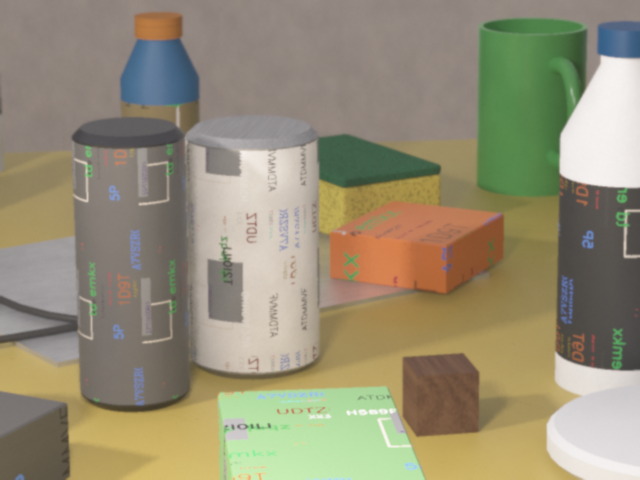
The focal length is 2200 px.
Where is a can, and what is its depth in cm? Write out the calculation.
Position in the image: (253, 246)
Endpoints: (251, 116), (253, 379)
Span in the image = √((253 − 251)² + (379 − 116)²) = 263 px
True span ≈ 13.2 cm
Distance = focal length × true span ÷ span in the image = 2200 × 13.2 ÷ 263 = 110.4 cm
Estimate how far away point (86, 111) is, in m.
4.830
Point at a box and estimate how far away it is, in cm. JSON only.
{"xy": [417, 246], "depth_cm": 123.0}
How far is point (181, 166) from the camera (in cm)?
103.0
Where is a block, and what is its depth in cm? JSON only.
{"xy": [440, 394], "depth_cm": 100.7}
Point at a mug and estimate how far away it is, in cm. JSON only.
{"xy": [526, 101], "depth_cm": 144.8}
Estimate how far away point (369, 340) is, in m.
1.155
